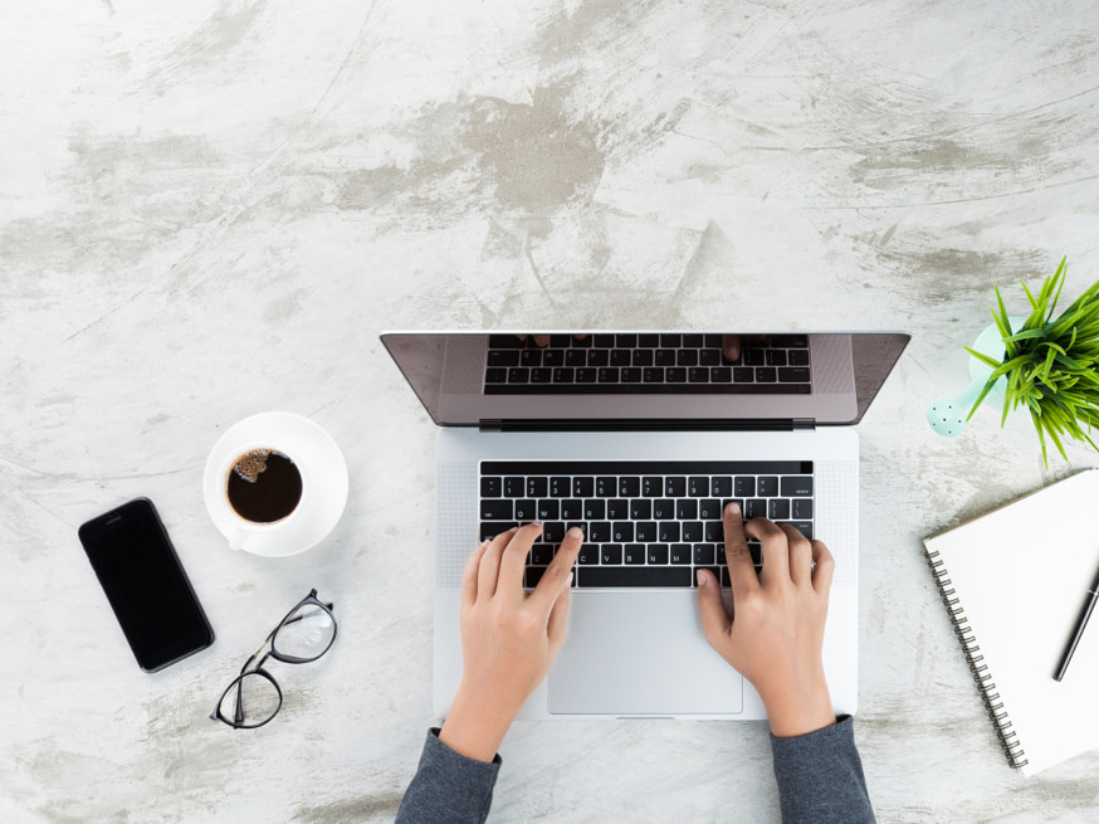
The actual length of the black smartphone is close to 13.9 cm.
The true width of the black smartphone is 7.0 cm.
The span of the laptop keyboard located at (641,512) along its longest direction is 27.6 cm.
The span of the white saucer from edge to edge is 12.1 cm.
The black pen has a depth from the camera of 79.7 cm.
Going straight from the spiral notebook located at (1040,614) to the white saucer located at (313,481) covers 62.2 cm.
